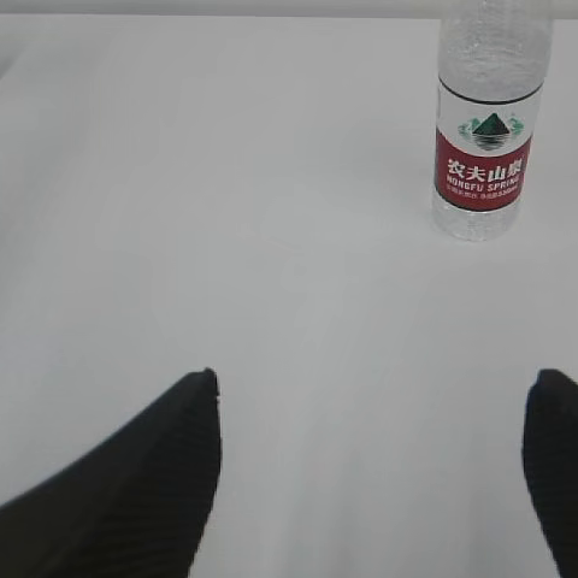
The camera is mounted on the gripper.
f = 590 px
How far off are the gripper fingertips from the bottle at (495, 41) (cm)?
25.7
